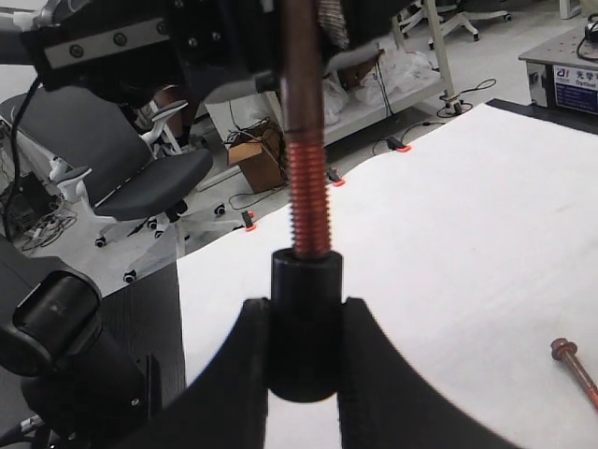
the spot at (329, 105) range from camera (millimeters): 2539
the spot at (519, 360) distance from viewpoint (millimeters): 373
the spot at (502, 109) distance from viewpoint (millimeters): 765
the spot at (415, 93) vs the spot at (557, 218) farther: spot at (415, 93)
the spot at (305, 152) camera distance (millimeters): 111
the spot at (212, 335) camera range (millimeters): 550
